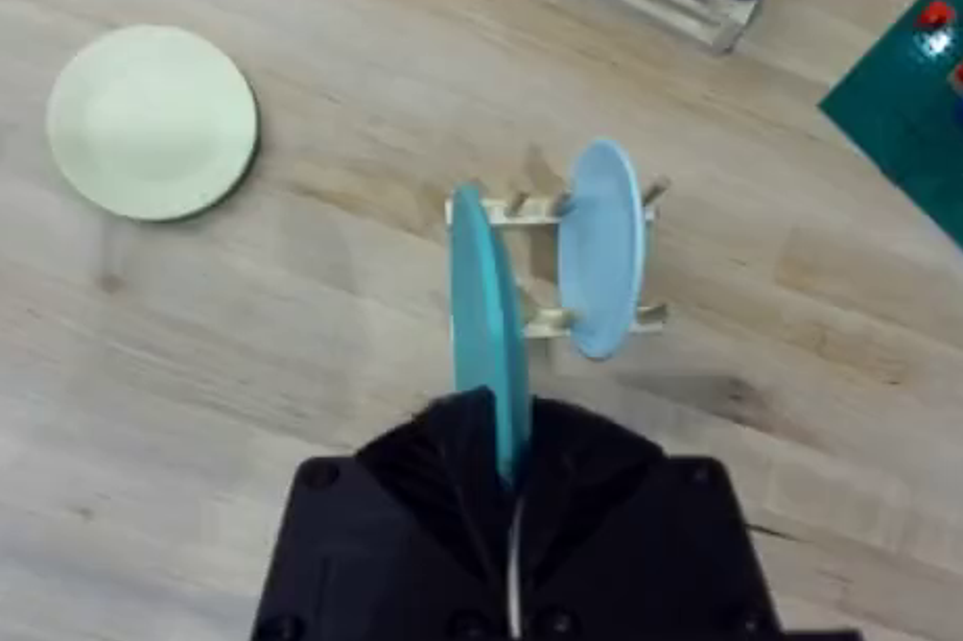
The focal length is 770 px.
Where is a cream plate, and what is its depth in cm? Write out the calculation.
Location: (153, 111)
Opposite edges: (49, 123), (257, 123)
Size in the image = 257 - 49 = 208 px
True size ≈ 11.6 cm
Distance = focal length * true size / size in the image = 770 * 11.6 / 208 = 42.9 cm
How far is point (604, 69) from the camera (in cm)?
47.8
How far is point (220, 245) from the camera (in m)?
0.445
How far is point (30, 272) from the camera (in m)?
0.432
